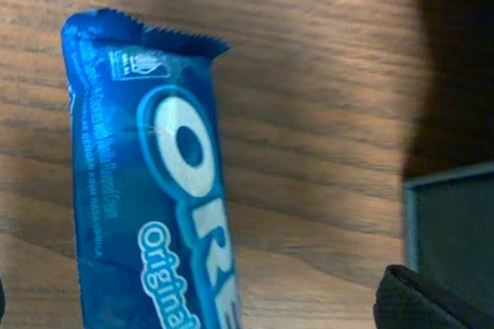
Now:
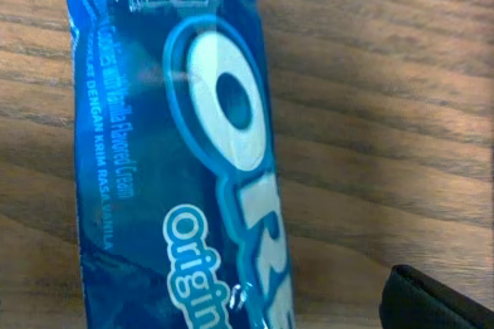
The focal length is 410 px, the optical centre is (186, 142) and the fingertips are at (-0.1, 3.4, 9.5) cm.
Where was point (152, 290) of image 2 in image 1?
[130, 282]
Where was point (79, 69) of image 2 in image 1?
[76, 124]
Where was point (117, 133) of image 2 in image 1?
[104, 171]
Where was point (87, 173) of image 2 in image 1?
[82, 201]
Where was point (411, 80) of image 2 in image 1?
[335, 123]
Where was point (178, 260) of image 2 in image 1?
[149, 261]
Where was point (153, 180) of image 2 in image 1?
[131, 204]
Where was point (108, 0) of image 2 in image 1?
[98, 76]
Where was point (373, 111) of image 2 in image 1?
[307, 147]
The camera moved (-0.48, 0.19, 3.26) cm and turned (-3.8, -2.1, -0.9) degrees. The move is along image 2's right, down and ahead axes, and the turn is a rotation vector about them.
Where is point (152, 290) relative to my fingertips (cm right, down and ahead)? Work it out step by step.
Match in image 1: (130, 282)
Lens distortion: small
Without the rotation = (130, 282) rotated by (3.8, 2.1, 0.9) degrees = (144, 251)
Shift in y = 251 - 290 = -39 px
Pixels from centre = 251 - 142 = 109 px
Depth = (focal length × move down - pixels from centre × move ahead) / shift = (410 × 0.19 - 109 × 3.26) / (-39) = (77.9 - 355.34) / (-39) = -277.44 / (-39) = 7.1 cm
Right of the camera = (x - centre x) × depth / focal length = (152 - 186) × 7.1 / 410 = -0.6 cm
Down from the camera = (y - centre y) × depth / focal length = (290 - 142) × 7.1 / 410 = 2.6 cm
Offset = (right, down, depth) - fingertips = (-0.6, 2.6, 7.1) - (-0.1, 3.4, 9.5) = (-0.5, -0.8, -2.4) cm
Between the fingers? maybe
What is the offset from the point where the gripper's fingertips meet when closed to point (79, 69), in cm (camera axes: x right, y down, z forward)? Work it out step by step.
Match in image 1: (76, 124)
Lens distortion: small
Without the rotation = (76, 124) rotated by (3.8, 2.1, 0.9) degrees = (92, 95)
Shift in y = 95 - 69 = 26 px
Pixels from centre = 95 - 142 = -47 px
Depth = (focal length × move down - pixels from centre × move ahead) / shift = (410 × 0.19 - (-47) × 3.26) / 26 = (77.9 - (-153.22)) / 26 = 231.12 / 26 = 8.9 cm
Right of the camera = (x - centre x) × depth / focal length = (79 - 186) × 8.9 / 410 = -2.3 cm
Down from the camera = (y - centre y) × depth / focal length = (69 - 142) × 8.9 / 410 = -1.6 cm
Offset = (right, down, depth) - fingertips = (-2.3, -1.6, 8.9) - (-0.1, 3.4, 9.5) = (-2.2, -5.0, -0.6) cm
Between the fingers? no
